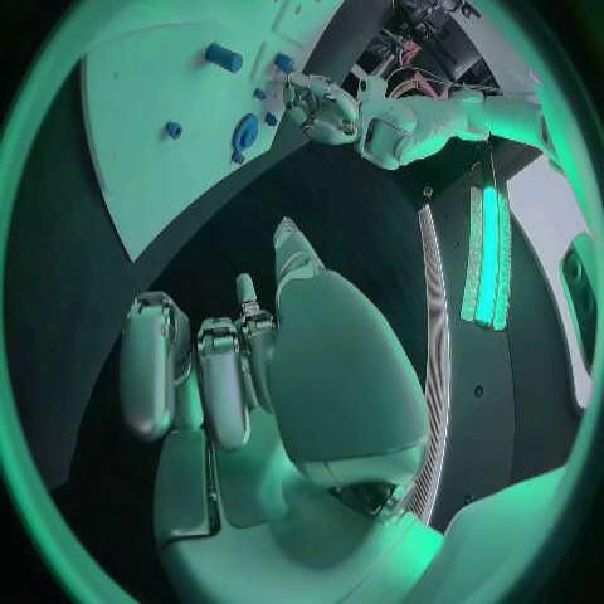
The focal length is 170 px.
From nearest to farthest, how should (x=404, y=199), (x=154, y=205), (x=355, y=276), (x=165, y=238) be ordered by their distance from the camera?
(x=154, y=205) < (x=165, y=238) < (x=355, y=276) < (x=404, y=199)

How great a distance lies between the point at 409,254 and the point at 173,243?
205.2 centimetres

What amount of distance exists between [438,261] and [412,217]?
2.528 ft

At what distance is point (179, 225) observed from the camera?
255mm

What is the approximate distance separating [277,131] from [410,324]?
147.9cm

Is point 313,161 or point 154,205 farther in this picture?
point 313,161

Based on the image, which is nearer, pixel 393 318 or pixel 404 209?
pixel 393 318

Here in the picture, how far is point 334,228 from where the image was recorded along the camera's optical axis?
1119mm

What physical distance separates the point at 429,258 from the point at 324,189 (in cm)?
163.6

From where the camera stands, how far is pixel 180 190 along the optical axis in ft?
0.65

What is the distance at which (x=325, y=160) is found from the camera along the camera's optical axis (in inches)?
53.31

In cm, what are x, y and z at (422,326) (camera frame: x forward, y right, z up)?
(137.4, 119.9, -18.4)

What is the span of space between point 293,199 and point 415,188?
264.4 centimetres

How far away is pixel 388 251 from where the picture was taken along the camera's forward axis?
1400 mm

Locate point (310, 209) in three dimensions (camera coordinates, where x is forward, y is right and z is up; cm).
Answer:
(106.2, 8.3, 49.5)

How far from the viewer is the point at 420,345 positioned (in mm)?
1291

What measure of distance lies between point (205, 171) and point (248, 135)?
0.303 ft

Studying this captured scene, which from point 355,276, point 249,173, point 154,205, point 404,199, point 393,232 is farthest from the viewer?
point 404,199

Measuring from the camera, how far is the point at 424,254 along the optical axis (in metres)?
1.88

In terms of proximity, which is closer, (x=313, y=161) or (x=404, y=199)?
(x=313, y=161)

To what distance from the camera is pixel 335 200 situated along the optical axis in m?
1.22

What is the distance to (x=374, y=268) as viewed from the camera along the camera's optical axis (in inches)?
47.97

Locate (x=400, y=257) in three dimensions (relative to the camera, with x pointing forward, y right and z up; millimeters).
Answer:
(1498, 1033, 364)
